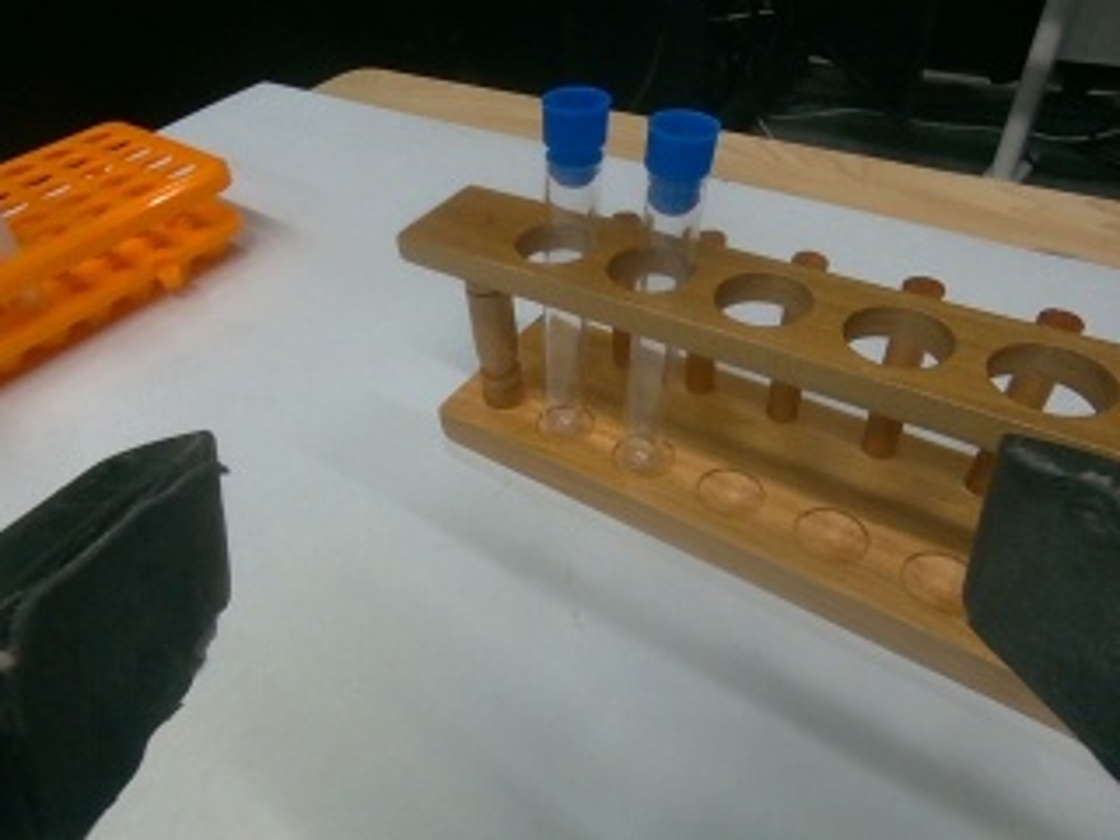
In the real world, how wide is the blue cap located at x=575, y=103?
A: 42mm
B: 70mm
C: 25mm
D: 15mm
D: 15mm
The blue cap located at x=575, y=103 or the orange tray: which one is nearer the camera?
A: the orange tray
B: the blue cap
B: the blue cap
